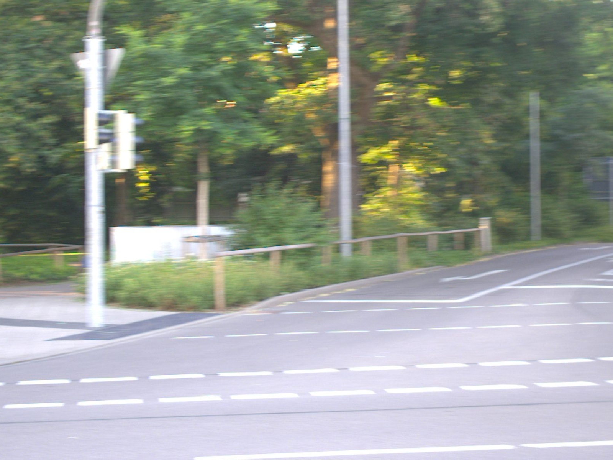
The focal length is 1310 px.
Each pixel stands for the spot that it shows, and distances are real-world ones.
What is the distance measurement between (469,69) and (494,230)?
222 inches

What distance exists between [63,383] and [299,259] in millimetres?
11838

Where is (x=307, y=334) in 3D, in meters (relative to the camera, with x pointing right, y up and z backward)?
(0.01, -1.44, -18.19)

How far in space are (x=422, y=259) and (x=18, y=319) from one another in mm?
13668

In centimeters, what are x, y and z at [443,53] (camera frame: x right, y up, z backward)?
(385, 492, -3682)

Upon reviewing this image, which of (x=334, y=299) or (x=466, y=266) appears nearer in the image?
(x=334, y=299)

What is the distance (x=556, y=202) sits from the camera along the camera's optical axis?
185ft

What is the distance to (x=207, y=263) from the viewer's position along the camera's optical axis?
1078 inches

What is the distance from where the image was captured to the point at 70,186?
59286 mm

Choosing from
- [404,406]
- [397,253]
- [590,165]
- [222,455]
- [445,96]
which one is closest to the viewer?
[222,455]

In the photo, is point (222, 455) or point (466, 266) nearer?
point (222, 455)

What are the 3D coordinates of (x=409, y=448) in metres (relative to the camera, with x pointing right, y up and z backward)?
(0.72, -1.53, -9.26)

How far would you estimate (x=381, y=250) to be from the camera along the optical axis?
3039 cm

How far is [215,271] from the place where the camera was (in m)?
24.1

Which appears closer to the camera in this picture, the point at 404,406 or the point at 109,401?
the point at 404,406

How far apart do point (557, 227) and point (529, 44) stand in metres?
16.4

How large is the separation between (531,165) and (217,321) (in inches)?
1682

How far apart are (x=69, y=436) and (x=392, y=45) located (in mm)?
28466

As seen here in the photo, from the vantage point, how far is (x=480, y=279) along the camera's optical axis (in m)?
29.9

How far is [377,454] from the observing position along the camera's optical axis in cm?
901

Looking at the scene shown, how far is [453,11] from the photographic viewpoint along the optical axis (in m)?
37.0

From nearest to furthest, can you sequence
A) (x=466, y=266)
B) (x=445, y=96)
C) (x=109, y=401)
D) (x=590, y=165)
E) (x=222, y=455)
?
1. (x=222, y=455)
2. (x=109, y=401)
3. (x=466, y=266)
4. (x=445, y=96)
5. (x=590, y=165)

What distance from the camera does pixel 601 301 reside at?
74.5ft
